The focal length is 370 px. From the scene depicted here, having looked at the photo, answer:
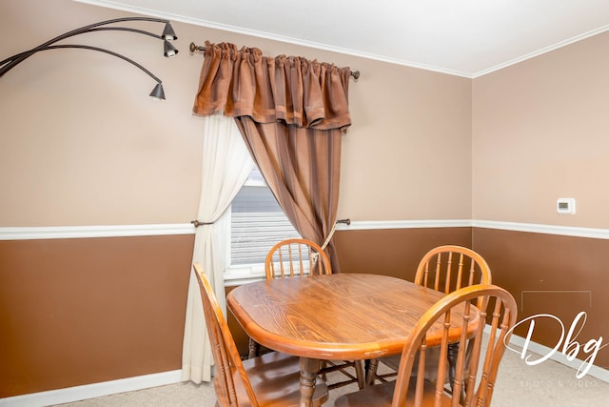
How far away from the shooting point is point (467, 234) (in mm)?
3465

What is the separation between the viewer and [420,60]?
123 inches

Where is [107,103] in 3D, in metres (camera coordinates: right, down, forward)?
(-1.22, -0.62, 2.27)

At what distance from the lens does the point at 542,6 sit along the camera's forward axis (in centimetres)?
222

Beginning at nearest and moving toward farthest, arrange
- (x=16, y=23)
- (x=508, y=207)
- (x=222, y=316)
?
(x=222, y=316) < (x=16, y=23) < (x=508, y=207)

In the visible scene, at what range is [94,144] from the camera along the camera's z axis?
2248mm

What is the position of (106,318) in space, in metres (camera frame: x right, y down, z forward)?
(-1.23, 0.71, 2.28)

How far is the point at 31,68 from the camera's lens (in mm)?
2111

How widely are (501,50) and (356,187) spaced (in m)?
1.57

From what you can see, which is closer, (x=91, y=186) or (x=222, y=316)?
(x=222, y=316)

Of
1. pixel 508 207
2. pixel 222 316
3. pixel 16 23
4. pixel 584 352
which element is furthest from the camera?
pixel 508 207

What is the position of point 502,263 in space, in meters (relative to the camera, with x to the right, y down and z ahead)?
(1.71, 0.52, 3.18)

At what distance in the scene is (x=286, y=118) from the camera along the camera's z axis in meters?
2.59

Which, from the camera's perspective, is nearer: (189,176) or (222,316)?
(222,316)

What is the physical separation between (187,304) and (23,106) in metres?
1.51

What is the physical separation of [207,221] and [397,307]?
1.39 meters

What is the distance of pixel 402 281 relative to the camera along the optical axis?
2111mm

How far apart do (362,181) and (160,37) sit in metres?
1.78

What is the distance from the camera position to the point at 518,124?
307 centimetres

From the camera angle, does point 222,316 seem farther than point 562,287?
No

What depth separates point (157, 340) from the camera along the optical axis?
239cm

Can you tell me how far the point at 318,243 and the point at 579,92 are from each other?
217 centimetres

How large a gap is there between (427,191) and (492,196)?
1.92 feet
